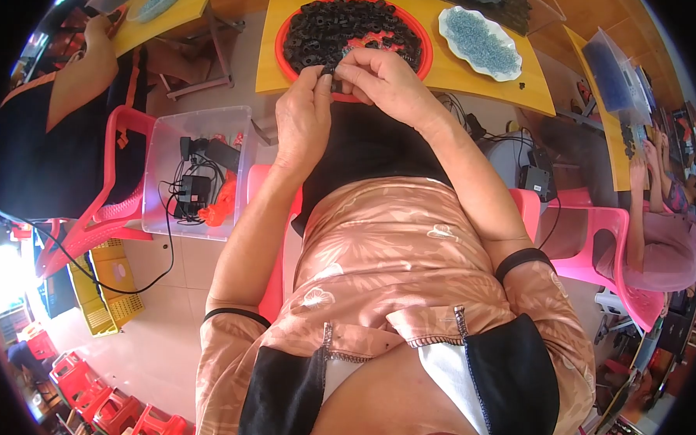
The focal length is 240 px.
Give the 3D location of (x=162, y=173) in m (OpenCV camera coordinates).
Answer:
(-0.528, -0.129, 0.529)

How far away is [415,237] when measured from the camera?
26.3 centimetres

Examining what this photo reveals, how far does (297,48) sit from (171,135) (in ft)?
1.549

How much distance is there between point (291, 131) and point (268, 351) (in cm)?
22.5

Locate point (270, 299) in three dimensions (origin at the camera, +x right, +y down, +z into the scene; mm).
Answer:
(-117, 123, 335)

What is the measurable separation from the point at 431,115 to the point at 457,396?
252 millimetres

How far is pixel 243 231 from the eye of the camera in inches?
10.78

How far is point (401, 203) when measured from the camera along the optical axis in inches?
11.57

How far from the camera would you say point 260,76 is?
313 mm

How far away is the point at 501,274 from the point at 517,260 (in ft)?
0.090

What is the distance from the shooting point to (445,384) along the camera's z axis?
0.446 feet

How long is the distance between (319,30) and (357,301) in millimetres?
380

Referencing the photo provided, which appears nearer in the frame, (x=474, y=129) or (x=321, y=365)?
(x=321, y=365)

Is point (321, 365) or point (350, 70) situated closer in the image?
point (321, 365)

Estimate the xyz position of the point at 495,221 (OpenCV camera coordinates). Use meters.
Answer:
(0.186, 0.004, 0.263)

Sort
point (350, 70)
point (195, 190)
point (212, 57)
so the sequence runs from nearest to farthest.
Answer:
point (350, 70), point (195, 190), point (212, 57)

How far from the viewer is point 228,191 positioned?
1.795 ft

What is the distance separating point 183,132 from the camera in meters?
0.541

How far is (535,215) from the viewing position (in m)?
0.332

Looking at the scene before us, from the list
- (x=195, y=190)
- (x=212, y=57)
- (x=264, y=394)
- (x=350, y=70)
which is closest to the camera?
(x=264, y=394)

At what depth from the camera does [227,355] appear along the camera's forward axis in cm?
19.8

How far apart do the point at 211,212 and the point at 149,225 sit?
0.620 ft
